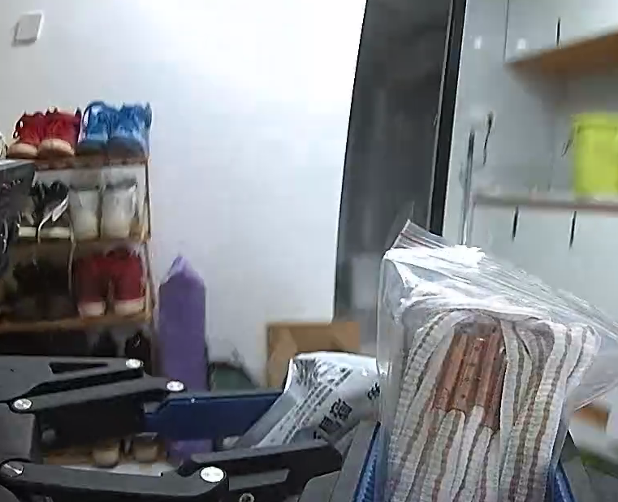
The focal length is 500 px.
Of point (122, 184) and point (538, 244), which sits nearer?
point (122, 184)

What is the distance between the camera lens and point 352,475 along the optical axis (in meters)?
0.093

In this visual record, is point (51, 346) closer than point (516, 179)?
Yes

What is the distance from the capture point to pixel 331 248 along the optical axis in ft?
5.777

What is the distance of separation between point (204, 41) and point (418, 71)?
139.6 centimetres

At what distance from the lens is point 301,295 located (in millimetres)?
1746

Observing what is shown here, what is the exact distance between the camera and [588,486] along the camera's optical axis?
0.248 feet

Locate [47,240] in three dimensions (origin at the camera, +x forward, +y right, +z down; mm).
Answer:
(1264, -747, -50)

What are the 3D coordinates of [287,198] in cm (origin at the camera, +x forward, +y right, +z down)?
(171.3, -7.9, -17.8)

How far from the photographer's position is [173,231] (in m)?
1.630

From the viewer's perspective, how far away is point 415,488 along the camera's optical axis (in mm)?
100

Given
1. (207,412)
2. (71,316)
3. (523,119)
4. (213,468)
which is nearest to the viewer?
(213,468)

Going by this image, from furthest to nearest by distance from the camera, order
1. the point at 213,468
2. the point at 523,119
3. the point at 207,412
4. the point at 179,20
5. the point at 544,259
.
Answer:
the point at 523,119
the point at 544,259
the point at 179,20
the point at 207,412
the point at 213,468

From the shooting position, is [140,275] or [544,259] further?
[544,259]

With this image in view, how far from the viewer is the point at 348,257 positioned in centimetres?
261.8

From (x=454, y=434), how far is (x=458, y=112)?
2684 mm

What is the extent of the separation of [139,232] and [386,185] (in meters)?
1.535

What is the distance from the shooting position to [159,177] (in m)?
1.604

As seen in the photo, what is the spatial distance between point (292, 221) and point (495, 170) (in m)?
1.440

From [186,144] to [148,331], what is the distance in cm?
60.2

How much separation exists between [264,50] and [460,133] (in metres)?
1.342

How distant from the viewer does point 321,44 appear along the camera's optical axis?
5.543 feet

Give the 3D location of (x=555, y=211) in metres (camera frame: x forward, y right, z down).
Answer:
(1.955, 1.042, -0.189)
